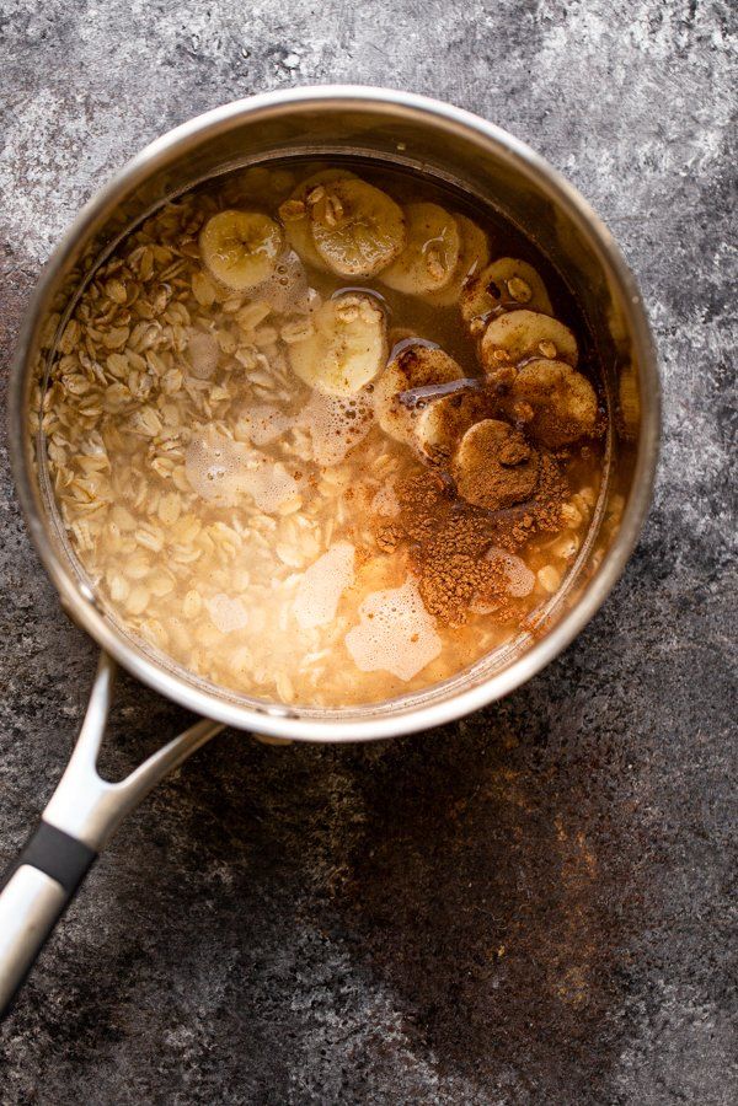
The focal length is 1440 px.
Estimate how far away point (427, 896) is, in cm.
47.3
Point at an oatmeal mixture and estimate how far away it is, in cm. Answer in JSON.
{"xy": [325, 434], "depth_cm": 46.1}
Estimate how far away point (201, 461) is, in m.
0.46
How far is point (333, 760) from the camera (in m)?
0.47
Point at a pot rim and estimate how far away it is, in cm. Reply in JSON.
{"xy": [284, 714], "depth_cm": 44.1}
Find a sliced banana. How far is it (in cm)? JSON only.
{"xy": [342, 345], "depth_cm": 45.7}
